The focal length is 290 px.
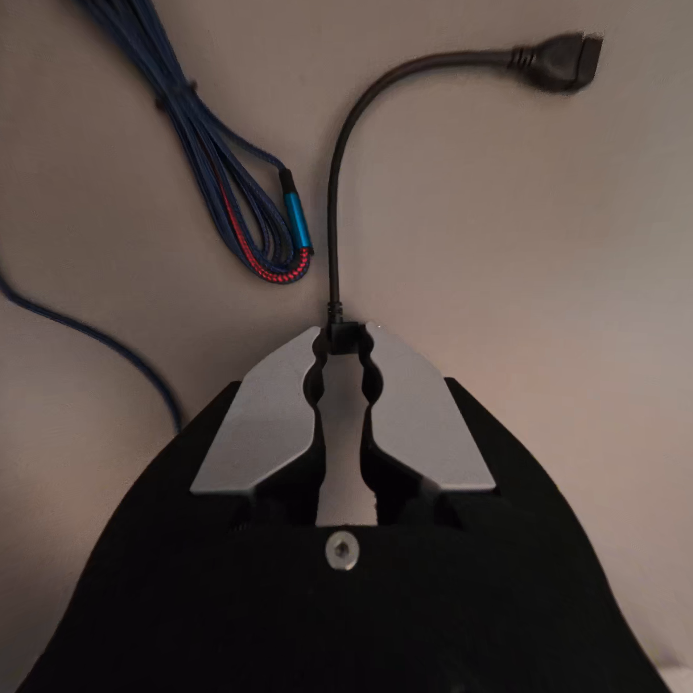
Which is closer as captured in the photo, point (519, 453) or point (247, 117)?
point (519, 453)

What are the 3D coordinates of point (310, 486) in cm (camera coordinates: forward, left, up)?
(7.4, 0.9, -3.6)

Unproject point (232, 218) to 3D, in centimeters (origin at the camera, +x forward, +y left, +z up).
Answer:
(13.9, 5.4, 6.1)

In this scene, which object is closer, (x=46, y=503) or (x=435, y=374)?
(x=435, y=374)

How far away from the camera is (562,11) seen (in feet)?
0.474

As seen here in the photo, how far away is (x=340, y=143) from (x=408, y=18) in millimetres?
73

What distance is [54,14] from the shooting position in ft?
0.448

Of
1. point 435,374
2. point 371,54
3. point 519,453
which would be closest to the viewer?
point 519,453

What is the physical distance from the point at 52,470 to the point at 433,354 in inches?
8.19

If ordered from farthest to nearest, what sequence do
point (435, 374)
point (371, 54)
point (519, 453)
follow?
1. point (371, 54)
2. point (435, 374)
3. point (519, 453)

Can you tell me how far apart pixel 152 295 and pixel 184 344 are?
2.9cm

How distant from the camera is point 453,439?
75 millimetres

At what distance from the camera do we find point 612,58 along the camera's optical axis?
147 millimetres

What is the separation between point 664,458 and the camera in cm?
16.0

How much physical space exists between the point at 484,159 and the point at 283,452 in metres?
0.167

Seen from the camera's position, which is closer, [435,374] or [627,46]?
[435,374]

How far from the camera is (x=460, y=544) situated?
5.1cm

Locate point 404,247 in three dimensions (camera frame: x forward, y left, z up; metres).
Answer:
(0.150, -0.030, 0.051)

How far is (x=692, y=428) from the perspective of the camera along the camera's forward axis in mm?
159

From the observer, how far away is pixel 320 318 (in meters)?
0.151

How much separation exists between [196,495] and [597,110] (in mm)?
236

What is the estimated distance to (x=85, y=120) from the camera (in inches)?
5.54

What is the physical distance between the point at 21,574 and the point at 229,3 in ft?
1.010
